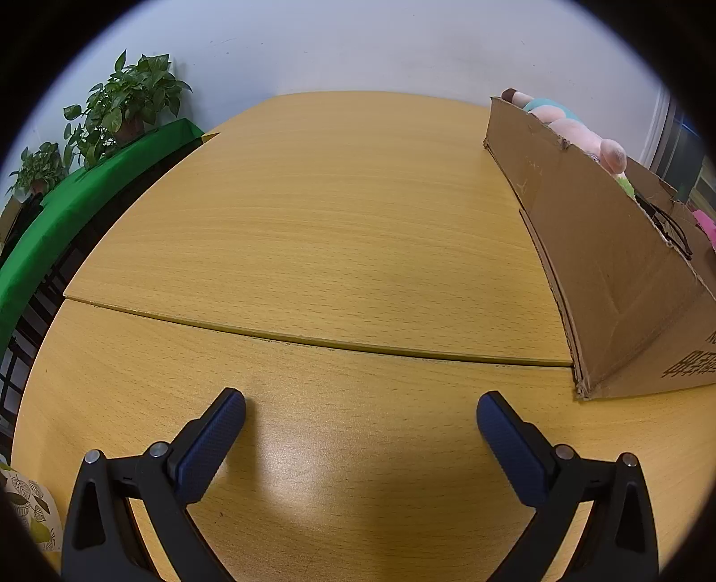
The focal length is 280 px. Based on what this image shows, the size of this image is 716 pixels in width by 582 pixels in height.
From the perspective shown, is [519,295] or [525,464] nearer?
[525,464]

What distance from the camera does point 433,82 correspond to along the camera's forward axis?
0.52m

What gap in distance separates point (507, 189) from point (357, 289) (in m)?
0.20

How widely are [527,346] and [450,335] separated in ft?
0.15

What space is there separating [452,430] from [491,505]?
0.04 metres

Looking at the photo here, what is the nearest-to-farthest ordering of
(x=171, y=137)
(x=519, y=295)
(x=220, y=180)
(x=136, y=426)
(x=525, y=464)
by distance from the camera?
(x=525, y=464)
(x=136, y=426)
(x=519, y=295)
(x=220, y=180)
(x=171, y=137)

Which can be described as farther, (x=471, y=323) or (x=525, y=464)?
(x=471, y=323)

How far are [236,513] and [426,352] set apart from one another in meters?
0.11

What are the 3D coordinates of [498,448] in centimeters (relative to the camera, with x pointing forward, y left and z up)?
(8.2, -5.1, -5.1)

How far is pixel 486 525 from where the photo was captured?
0.08 meters

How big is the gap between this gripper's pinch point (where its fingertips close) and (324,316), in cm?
3.7

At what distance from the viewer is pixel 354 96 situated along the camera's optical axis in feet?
1.54

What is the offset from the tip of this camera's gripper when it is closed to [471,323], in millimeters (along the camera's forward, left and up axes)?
(6, -59, 27)

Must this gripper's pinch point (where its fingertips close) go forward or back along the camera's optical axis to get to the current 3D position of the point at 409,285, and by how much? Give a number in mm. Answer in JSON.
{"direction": "forward", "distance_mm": 22}

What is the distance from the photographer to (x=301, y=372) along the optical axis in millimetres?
121

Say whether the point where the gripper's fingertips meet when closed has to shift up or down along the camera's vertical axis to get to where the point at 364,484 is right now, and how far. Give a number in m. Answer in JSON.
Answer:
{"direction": "down", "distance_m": 0.033}

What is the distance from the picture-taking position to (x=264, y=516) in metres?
0.08

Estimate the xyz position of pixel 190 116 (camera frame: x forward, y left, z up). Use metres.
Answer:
(0.629, 0.579, 0.656)

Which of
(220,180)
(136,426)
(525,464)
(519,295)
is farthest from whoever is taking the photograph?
(220,180)

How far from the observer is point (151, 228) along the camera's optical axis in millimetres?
208

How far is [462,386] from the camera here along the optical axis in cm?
11.7

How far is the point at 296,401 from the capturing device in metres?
0.11

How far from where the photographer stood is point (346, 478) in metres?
0.09

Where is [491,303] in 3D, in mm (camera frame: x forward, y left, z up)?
(145, -75, 3)

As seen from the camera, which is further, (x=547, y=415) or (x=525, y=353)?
(x=525, y=353)

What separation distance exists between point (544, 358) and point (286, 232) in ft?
0.59

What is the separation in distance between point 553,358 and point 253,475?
15.8 centimetres
